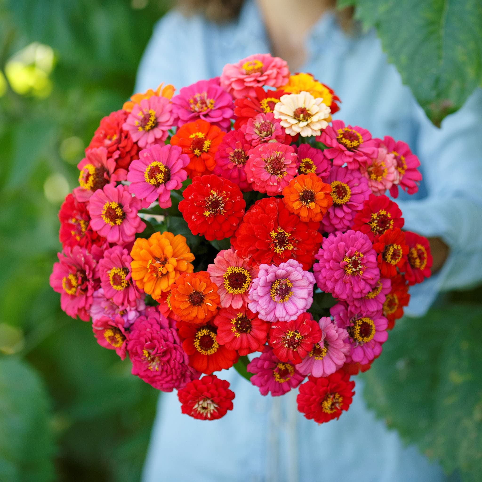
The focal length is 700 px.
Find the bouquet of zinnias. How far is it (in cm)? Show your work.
Location: (264, 224)
Endpoints: (64, 201), (426, 276)
Size in pixels = sqrt((426 - 64)**2 + (276 - 201)**2) = 370 px
True size ~ 33.4 cm
Depth = focal length * true size / size in pixels = 700 * 33.4 / 370 = 63.2 cm
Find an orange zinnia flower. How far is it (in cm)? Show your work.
Location: (160, 262)
Endpoints: (137, 286), (183, 236)
Size in pixels = sqrt((183 - 137)**2 + (286 - 236)**2) = 68 px
True size ~ 5.9 cm
Depth = focal length * true size / size in pixels = 700 * 5.9 / 68 = 60.7 cm
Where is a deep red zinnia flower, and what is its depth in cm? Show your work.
Location: (276, 234)
Endpoints: (238, 227), (319, 245)
Size in pixels = sqrt((319 - 238)**2 + (245 - 227)**2) = 83 px
True size ~ 7.2 cm
Depth = focal length * true size / size in pixels = 700 * 7.2 / 83 = 60.7 cm
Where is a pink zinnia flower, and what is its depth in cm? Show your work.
Location: (159, 354)
Endpoints: (138, 317), (177, 387)
Size in pixels = sqrt((177 - 138)**2 + (387 - 317)**2) = 80 px
True size ~ 7.2 cm
Depth = focal length * true size / size in pixels = 700 * 7.2 / 80 = 63.0 cm
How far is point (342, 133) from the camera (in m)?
0.66
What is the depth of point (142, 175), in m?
0.64
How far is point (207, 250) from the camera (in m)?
0.67
